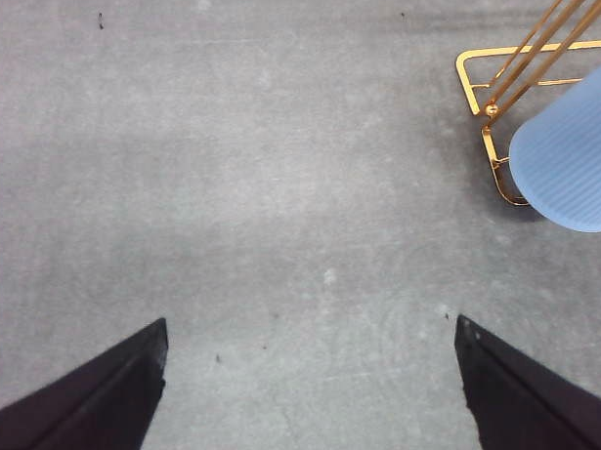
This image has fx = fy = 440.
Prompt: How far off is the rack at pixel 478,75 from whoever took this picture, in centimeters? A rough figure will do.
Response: roughly 35 cm

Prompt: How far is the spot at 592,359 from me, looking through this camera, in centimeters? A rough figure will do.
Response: roughly 29 cm

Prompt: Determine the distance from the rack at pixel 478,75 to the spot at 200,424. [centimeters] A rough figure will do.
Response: roughly 32 cm

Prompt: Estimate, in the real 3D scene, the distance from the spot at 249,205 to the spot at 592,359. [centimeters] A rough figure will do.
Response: roughly 25 cm

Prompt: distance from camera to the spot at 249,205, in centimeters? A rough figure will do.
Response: roughly 30 cm

